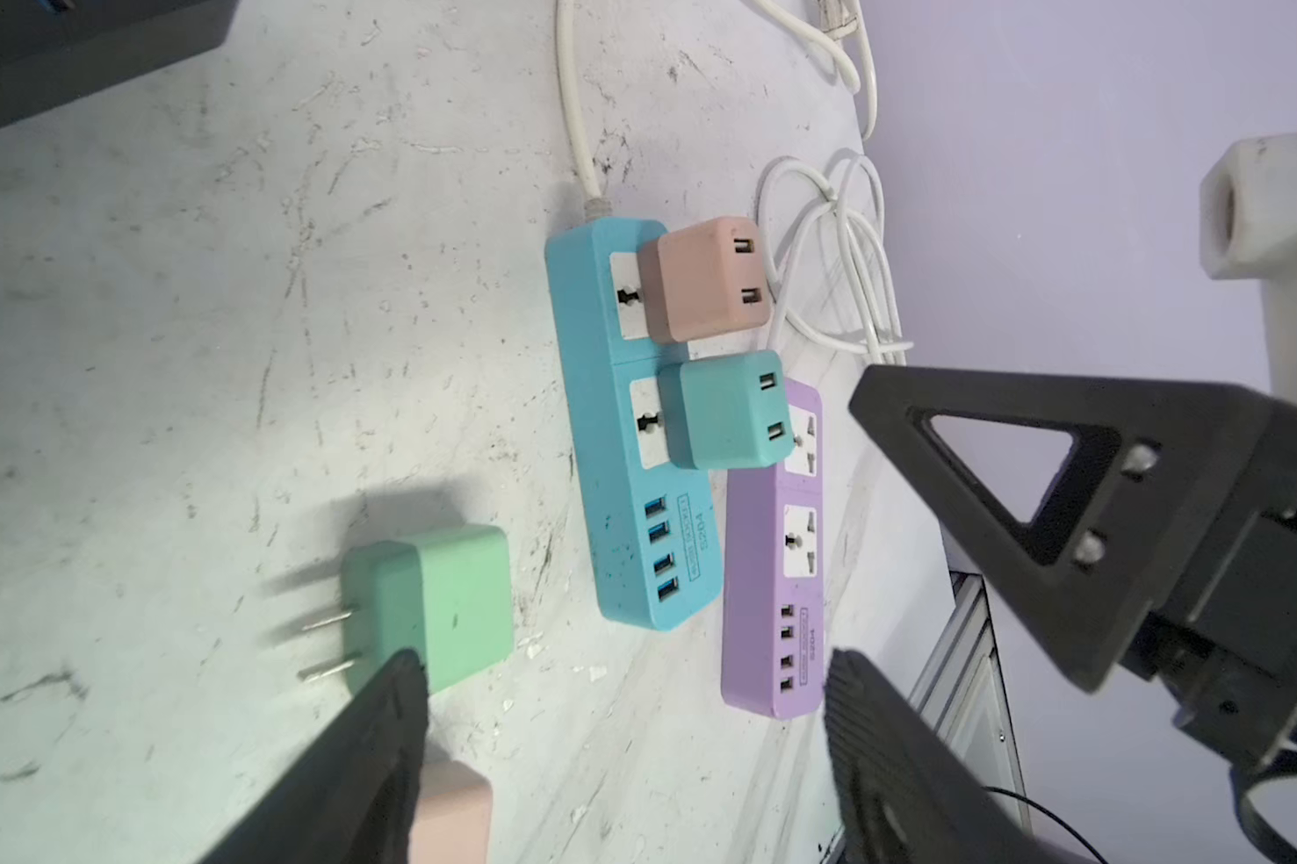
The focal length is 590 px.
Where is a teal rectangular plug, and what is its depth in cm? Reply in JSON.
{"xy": [723, 394], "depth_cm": 23.1}
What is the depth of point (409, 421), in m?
0.206
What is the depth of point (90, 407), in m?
0.148
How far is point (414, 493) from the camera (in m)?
0.204
